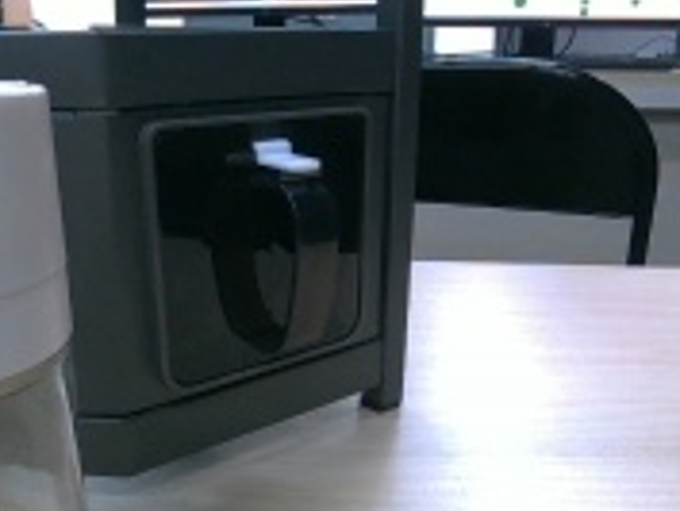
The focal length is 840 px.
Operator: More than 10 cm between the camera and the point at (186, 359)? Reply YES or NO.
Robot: YES.
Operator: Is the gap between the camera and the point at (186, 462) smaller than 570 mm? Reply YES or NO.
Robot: YES.
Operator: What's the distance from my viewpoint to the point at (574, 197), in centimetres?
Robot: 97.9 cm.
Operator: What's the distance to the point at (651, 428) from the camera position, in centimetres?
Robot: 27.2 cm.
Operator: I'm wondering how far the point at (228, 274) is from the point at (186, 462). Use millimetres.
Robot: 62 mm.
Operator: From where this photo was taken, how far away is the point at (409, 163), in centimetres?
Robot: 25.9 cm.
